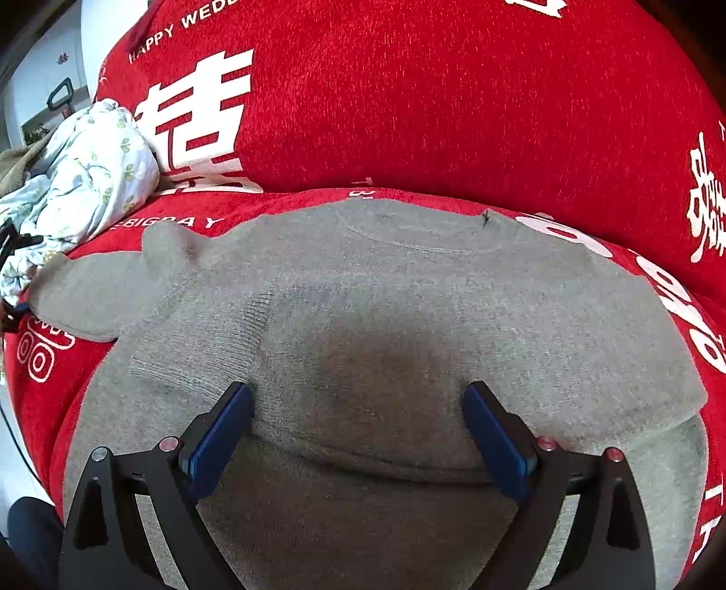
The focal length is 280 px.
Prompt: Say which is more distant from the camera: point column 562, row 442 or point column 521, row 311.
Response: The farther one is point column 521, row 311.

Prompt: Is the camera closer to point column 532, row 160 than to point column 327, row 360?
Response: no

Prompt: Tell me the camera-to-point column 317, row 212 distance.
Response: Point column 317, row 212 sits about 25.5 cm away.

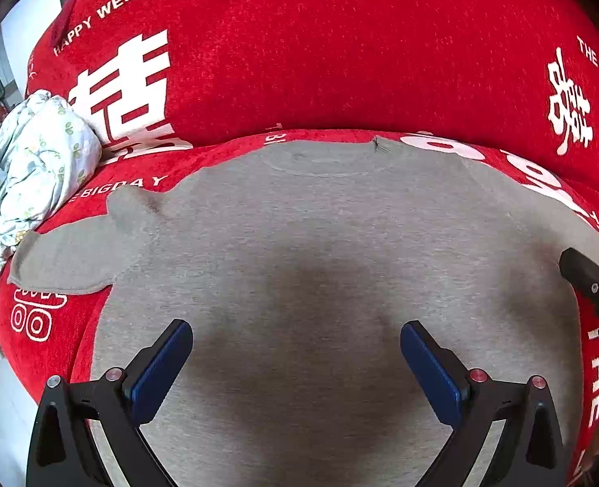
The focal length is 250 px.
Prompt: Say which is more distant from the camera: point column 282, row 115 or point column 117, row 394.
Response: The farther one is point column 282, row 115.

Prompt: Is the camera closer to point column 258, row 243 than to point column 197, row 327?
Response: no

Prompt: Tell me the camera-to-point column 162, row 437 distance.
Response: Point column 162, row 437 sits about 10.4 cm away.

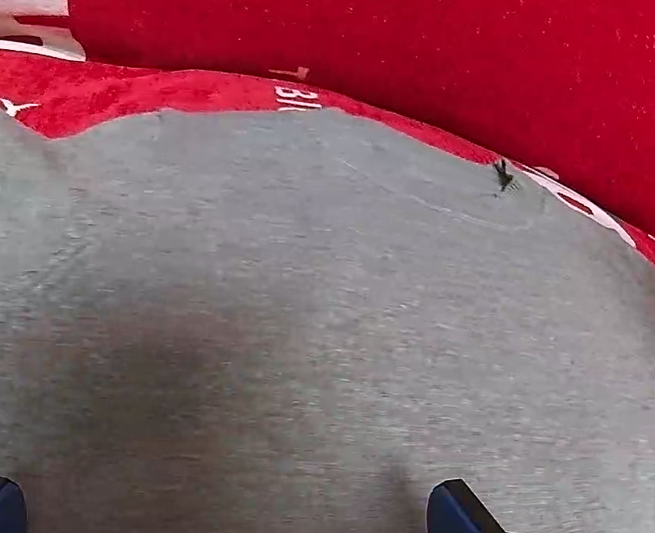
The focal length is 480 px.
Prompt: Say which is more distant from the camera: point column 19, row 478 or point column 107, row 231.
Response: The farther one is point column 107, row 231.

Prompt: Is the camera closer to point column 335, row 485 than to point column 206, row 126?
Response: yes

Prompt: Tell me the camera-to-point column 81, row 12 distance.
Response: Point column 81, row 12 sits about 31.2 cm away.

